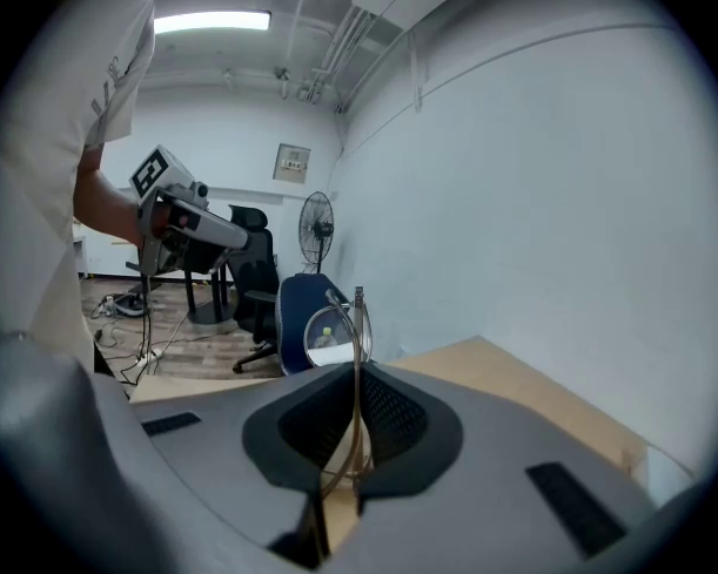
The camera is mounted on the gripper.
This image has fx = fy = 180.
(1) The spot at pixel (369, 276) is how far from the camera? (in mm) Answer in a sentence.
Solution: From the viewpoint of this photo, the spot at pixel (369, 276) is 1460 millimetres away.
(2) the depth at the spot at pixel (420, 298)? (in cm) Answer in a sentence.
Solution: The distance between the lens and the spot at pixel (420, 298) is 95.1 centimetres.
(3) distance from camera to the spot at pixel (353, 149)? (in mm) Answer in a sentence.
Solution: From the lens, the spot at pixel (353, 149) is about 1810 millimetres away.
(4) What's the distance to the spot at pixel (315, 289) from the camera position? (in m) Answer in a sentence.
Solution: The spot at pixel (315, 289) has a depth from the camera of 0.842 metres.
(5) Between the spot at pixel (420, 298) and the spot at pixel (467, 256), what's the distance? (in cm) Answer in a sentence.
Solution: The direct distance between the spot at pixel (420, 298) and the spot at pixel (467, 256) works out to 35.2 centimetres.
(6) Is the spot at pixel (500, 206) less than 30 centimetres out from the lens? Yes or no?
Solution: No.
